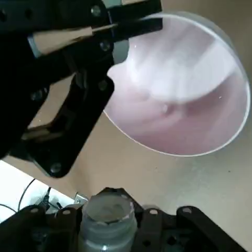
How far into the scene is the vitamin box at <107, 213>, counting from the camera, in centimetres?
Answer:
I'd estimate 10.0 cm.
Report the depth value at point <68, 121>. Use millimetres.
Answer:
The camera is 110 mm from point <68, 121>.
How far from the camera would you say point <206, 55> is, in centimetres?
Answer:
Looks like 17.1 cm.
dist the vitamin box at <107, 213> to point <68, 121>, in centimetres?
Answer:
roughly 5.1 cm
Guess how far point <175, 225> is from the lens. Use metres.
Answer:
Looks like 0.096 m.
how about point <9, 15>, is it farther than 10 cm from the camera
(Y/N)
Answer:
N
